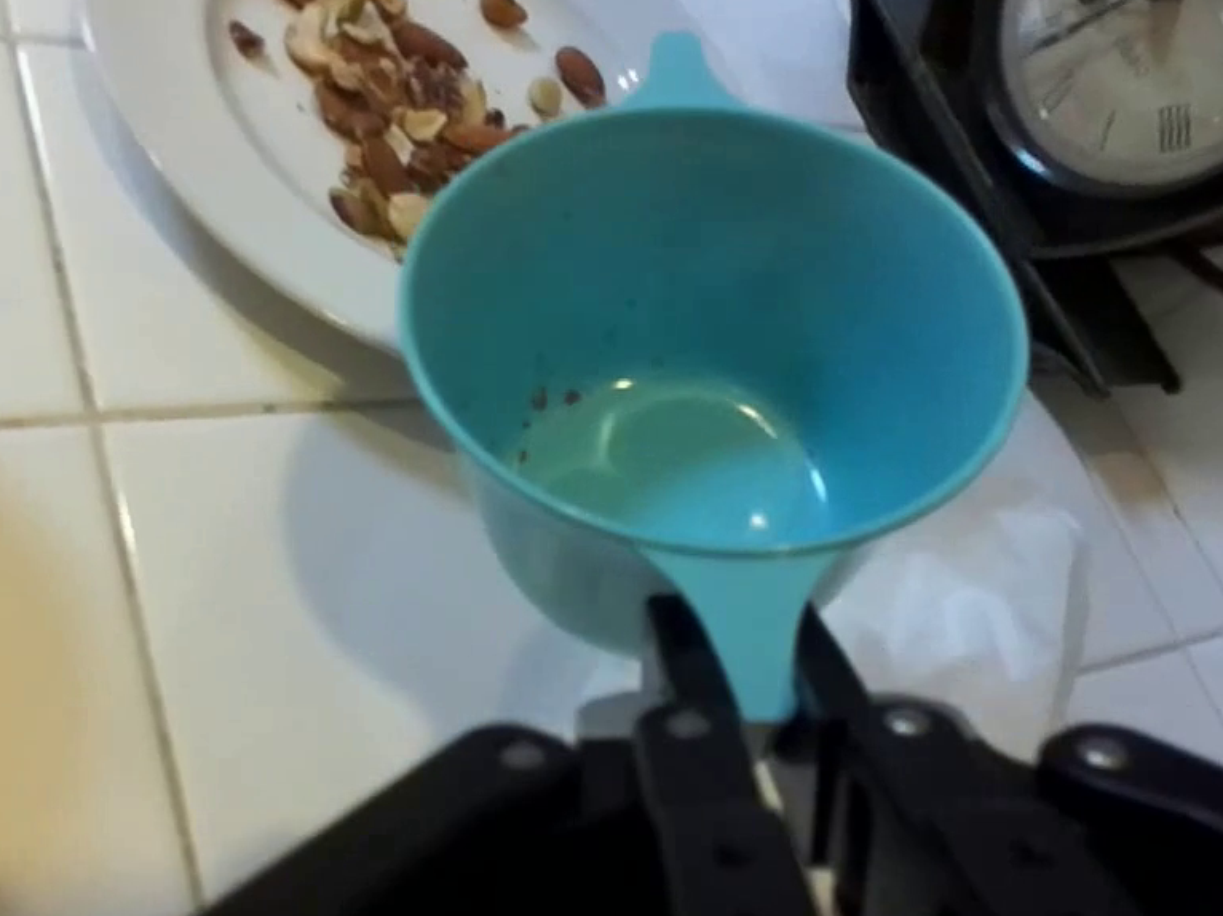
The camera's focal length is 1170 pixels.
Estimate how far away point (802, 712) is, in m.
0.145
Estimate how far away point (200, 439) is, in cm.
27.1
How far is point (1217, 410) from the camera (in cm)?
41.5
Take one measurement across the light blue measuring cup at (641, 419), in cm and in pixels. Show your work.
True span ≈ 9.1 cm
Endpoints: (514, 578), (863, 146)
Apparent span = √((863 − 514)² + (578 − 146)²) = 555 px
